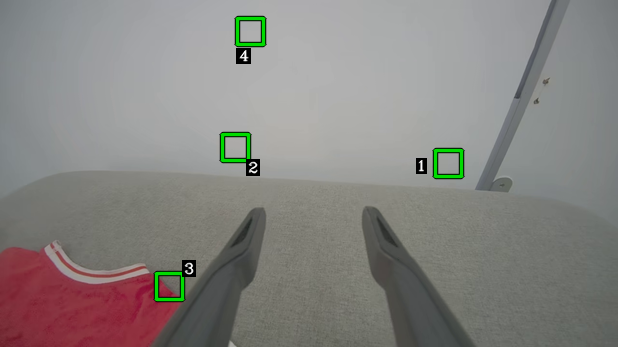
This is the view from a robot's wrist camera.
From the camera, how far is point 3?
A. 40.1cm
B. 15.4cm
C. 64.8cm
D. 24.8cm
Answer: D.
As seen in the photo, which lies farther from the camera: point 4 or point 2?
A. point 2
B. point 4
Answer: A.
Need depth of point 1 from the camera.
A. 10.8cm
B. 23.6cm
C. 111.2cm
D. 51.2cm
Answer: D.
